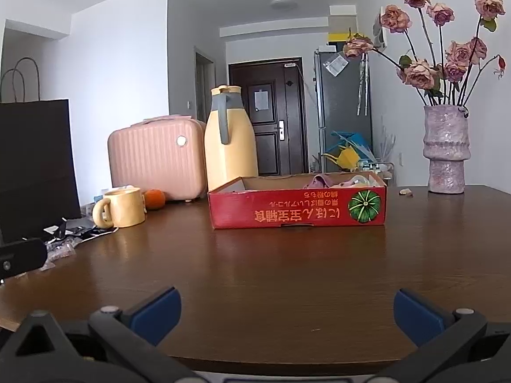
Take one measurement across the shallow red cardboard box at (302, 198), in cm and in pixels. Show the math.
Real span ≈ 32.4 cm
Endpoints: (208, 201), (386, 197)
Apparent span = √((386 − 208)² + (201 − 197)²) = 178 px
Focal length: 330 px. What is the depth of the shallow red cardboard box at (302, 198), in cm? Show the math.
Distance = focal length × real span / apparent span = 330 × 32.4 / 178 = 60.1 cm
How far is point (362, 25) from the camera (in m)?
3.213
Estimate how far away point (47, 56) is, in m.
2.889
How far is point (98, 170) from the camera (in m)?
3.149
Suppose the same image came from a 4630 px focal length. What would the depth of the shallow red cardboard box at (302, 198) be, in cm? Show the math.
Distance = focal length × real span / apparent span = 4630 × 32.4 / 178 = 842.8 cm
